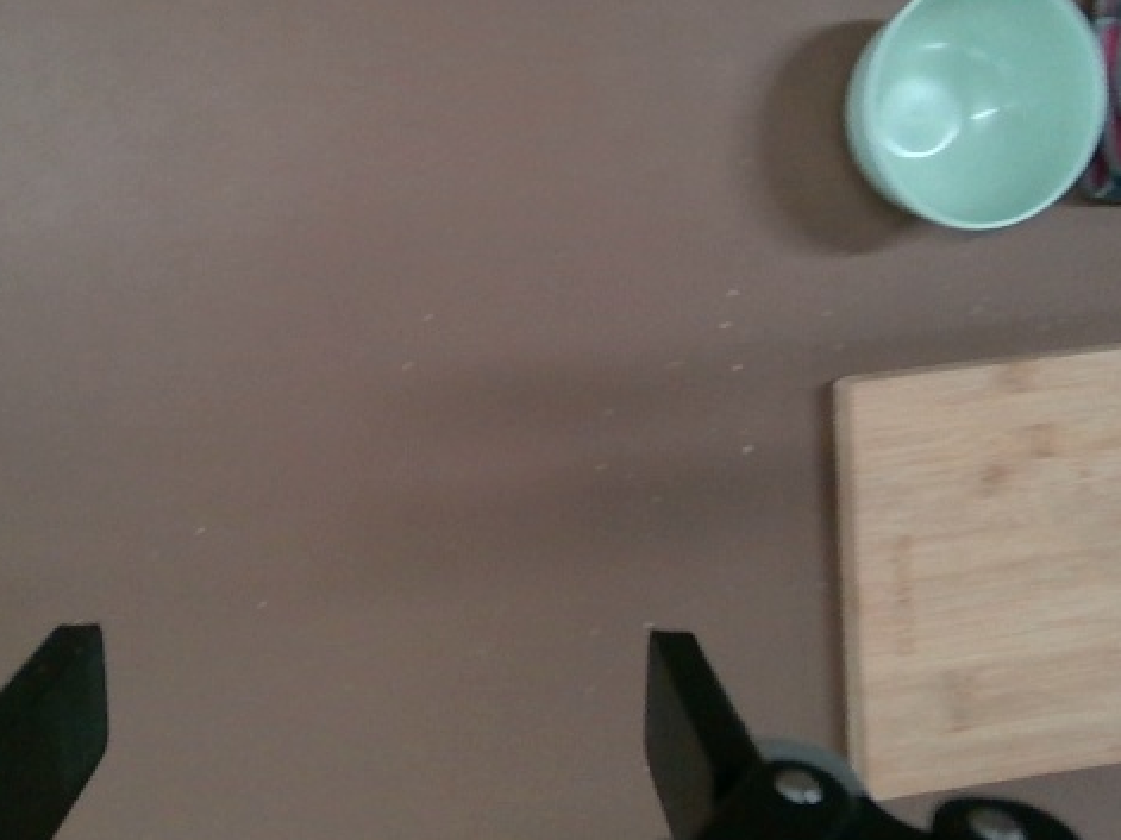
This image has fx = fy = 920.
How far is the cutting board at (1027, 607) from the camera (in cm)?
52.4
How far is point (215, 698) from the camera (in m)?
0.479
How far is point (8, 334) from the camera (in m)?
0.451
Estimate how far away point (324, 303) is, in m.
0.465
